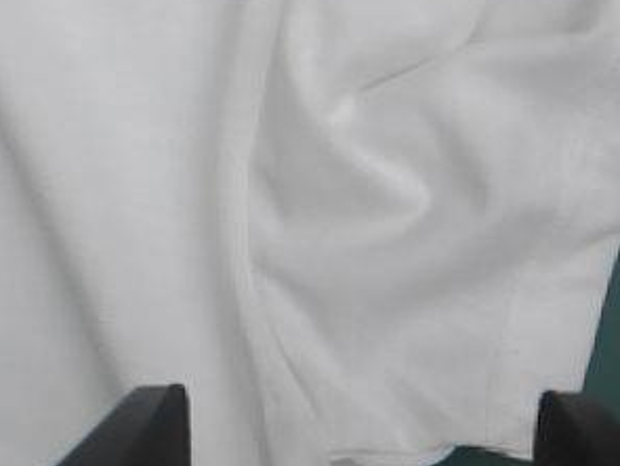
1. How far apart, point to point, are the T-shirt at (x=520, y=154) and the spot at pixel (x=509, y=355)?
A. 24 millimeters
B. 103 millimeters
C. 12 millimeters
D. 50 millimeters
D. 50 millimeters
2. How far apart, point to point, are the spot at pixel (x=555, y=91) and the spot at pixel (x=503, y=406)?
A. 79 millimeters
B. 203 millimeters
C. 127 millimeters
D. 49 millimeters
A. 79 millimeters
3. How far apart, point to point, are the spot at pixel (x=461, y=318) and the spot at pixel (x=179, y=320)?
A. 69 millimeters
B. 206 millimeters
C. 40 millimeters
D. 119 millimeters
A. 69 millimeters
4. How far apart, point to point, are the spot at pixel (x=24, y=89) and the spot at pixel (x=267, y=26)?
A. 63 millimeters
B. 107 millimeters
A. 63 millimeters
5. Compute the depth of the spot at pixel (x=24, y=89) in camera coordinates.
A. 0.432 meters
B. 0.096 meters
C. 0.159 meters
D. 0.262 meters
D. 0.262 meters
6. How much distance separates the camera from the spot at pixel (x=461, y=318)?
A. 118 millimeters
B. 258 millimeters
B. 258 millimeters
